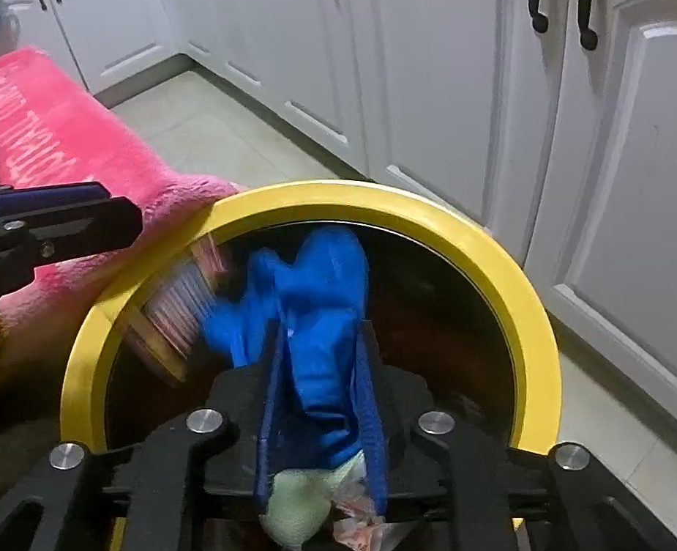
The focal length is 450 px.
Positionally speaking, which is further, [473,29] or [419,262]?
[473,29]

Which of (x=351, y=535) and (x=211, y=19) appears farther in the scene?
(x=211, y=19)

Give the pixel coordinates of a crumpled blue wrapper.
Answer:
[315, 316]

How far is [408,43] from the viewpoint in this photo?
59.2cm

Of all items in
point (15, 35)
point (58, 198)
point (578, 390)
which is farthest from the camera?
point (15, 35)

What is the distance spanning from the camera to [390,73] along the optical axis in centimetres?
67.3

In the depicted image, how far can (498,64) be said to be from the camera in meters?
0.484

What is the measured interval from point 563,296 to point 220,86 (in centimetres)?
142.3

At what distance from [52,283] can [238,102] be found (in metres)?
1.363

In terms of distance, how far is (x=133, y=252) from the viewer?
0.262 m

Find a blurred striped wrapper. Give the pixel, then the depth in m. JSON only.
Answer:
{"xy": [184, 301], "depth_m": 0.292}

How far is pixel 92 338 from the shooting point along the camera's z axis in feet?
0.795

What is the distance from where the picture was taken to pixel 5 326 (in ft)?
0.705

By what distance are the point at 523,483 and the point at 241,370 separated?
67mm

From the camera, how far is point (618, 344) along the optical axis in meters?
0.556

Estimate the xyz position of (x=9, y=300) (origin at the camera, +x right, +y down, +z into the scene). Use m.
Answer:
(-0.197, 0.021, 0.218)

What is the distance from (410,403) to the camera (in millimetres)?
95

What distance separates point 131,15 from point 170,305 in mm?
1652

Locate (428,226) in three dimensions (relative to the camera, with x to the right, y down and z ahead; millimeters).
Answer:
(56, -29, 274)
